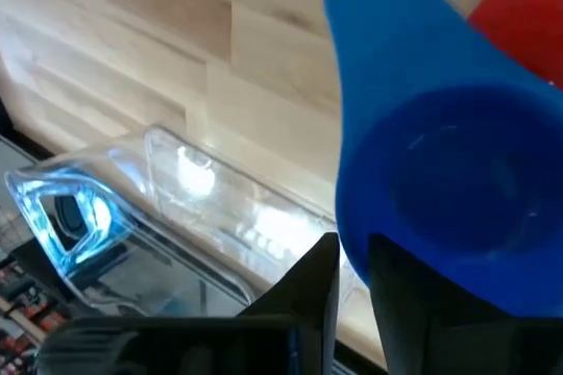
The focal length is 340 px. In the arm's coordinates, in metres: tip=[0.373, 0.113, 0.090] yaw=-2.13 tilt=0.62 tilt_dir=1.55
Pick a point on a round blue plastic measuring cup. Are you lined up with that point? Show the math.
Round blue plastic measuring cup: at (480, 198)
Where the gripper would land if lowered vertically: (397, 194)
Gap right in the picture ≈ 0.029 m
Gap up in the picture ≈ -0.001 m
Picture right, in the arm's axes = (cos(yaw), sin(yaw)) = (cos(-2.13), sin(-2.13)) = (-0.531, -0.848)
Picture up, in the arm's axes = (-sin(yaw), cos(yaw)) = (0.848, -0.531)
Move = gap right * picture right + gap up * picture up = 0.029 * (-0.531, -0.848) + (-0.001) * (0.848, -0.531) = (-0.016, -0.024) m
Goal = tip + move = (0.373, 0.113) + (-0.016, -0.024) = (0.357, 0.089) m
Distance to move = sqrt((-0.016)^2 + (-0.024)^2) = 0.029 m
Lined up (within 0.02 m)? 0.029 >= 0.02, so no
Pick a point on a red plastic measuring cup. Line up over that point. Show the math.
Red plastic measuring cup: at (558, 47)
Where the gripper would land if lowered vertically: (397, 194)
Gap right in the picture ≈ 0.037 m
Gap up in the picture ≈ 0.047 m
Picture right, in the arm's axes = (cos(yaw), sin(yaw)) = (cos(-2.13), sin(-2.13)) = (-0.531, -0.848)
Picture up, in the arm's axes = (-sin(yaw), cos(yaw)) = (0.848, -0.531)
Move = gap right * picture right + gap up * picture up = 0.037 * (-0.531, -0.848) + 0.047 * (0.848, -0.531) = (0.020, -0.056) m
Goal = tip + move = (0.373, 0.113) + (0.020, -0.056) = (0.393, 0.057) m
Distance to move = sqrt(0.020^2 + (-0.056)^2) = 0.059 m
Already lined up (within 0.02 m)? 0.059 >= 0.02, so no
